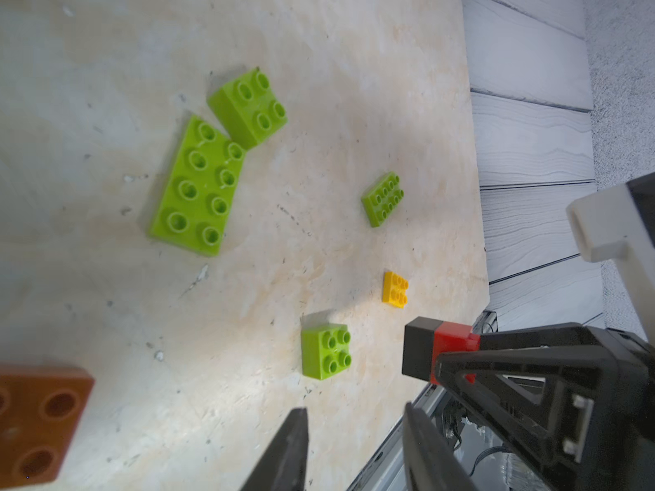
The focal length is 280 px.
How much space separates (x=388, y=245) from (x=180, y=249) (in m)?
0.211

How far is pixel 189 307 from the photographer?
14.9 centimetres

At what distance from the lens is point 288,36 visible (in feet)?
0.720

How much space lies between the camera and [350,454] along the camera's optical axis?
0.230 meters

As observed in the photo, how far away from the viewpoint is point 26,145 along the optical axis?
0.375 feet

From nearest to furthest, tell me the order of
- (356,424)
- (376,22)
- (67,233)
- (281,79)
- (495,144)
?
(67,233) → (281,79) → (356,424) → (376,22) → (495,144)

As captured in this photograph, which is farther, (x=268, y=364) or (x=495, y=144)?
(x=495, y=144)

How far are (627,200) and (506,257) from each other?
58.1 cm

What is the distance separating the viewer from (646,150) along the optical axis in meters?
0.464

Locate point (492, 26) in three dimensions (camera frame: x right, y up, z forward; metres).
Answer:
(0.348, 0.430, 0.575)

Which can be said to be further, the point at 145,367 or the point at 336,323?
the point at 336,323

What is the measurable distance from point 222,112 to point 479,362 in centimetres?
19.1

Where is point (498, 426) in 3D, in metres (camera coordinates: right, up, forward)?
(0.088, -0.087, 0.131)

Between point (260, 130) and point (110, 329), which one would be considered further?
point (260, 130)

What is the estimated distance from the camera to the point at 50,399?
97 millimetres

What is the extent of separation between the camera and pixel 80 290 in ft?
0.393

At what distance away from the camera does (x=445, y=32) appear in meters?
0.502

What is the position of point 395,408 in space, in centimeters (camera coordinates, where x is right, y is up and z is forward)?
(7.4, -16.6, 28.8)

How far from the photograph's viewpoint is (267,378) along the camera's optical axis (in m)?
0.178

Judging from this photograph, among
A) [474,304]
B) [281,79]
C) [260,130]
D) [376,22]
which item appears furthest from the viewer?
[474,304]

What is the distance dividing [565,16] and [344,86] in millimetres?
564

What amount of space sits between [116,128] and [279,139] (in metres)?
0.094
